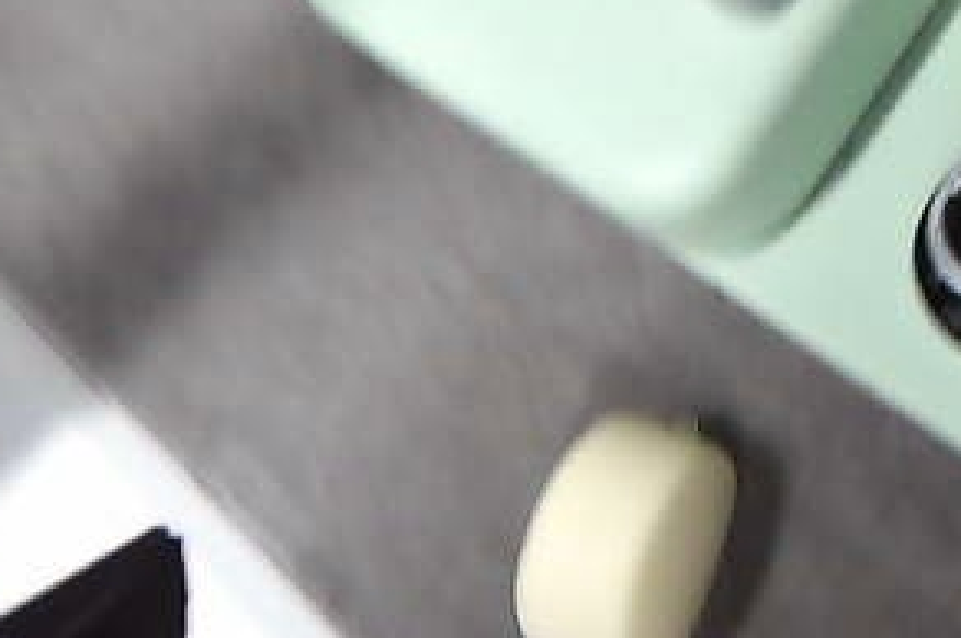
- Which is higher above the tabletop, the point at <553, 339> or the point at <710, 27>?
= point at <710, 27>
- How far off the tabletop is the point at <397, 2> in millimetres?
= 87
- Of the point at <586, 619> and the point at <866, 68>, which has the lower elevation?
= point at <586, 619>
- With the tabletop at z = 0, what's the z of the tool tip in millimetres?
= 236
